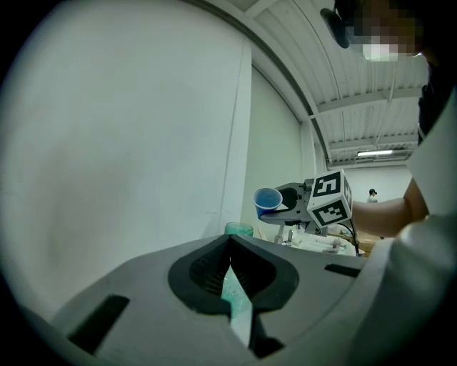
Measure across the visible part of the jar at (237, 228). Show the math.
Real span ≈ 6.1 cm
Edge pixels: (225, 228), (253, 230)
Span in the image = √((253 − 225)² + (230 − 228)²) = 28 px
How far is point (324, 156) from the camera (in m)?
2.888
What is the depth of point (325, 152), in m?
2.736
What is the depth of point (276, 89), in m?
1.132
